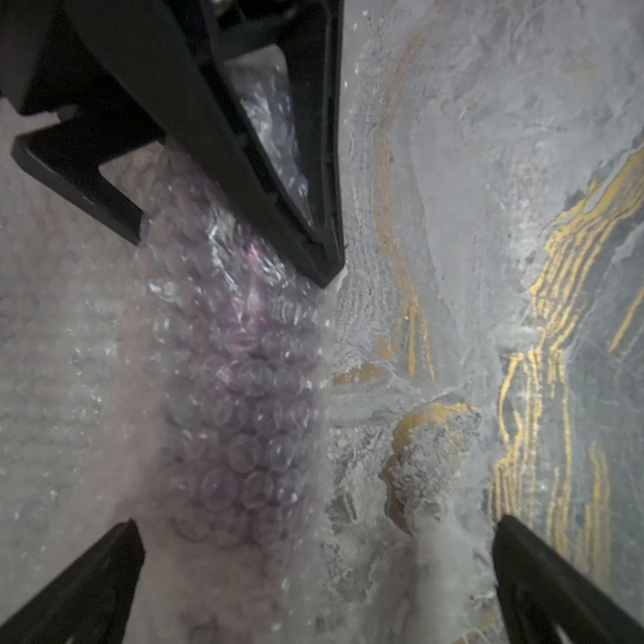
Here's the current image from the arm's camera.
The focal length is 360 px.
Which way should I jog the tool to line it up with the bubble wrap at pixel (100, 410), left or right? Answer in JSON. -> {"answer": "left"}
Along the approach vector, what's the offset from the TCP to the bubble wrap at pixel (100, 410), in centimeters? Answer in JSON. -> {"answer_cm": 7.3}
